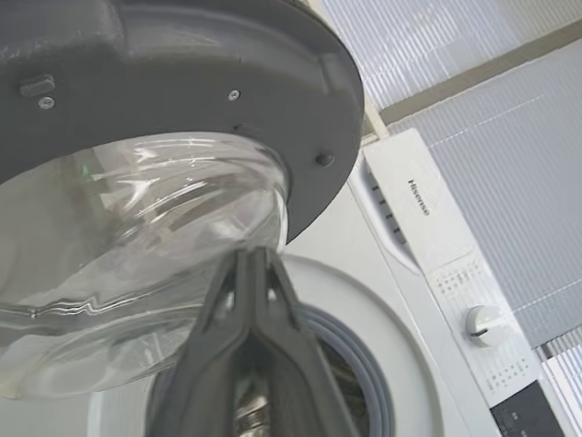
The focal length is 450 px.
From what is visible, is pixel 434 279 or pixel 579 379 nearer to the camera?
pixel 434 279

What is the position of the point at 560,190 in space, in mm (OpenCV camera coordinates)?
(780, -82, 1353)

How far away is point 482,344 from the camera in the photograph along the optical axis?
1.846ft

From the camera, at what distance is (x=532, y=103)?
1.36m

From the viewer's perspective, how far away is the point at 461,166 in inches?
53.55

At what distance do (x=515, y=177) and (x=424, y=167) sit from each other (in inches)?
36.76

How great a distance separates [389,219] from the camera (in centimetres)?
56.7

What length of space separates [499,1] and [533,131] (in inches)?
16.28

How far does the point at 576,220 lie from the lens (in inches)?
53.19

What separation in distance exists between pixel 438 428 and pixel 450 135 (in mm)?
986

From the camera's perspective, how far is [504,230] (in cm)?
135.5

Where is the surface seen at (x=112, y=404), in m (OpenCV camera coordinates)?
(-0.231, 0.240, 0.584)

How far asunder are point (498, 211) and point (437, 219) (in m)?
0.90

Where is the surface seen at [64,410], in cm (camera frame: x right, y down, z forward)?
(-29.0, 24.5, 57.1)

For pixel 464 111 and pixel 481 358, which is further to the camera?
pixel 464 111

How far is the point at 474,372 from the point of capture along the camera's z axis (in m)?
0.56

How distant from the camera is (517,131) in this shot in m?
1.36

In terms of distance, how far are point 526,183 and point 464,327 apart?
951mm

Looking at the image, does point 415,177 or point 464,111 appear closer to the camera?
point 415,177

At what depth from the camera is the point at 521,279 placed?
1.35 metres

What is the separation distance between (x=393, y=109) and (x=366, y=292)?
0.92 metres
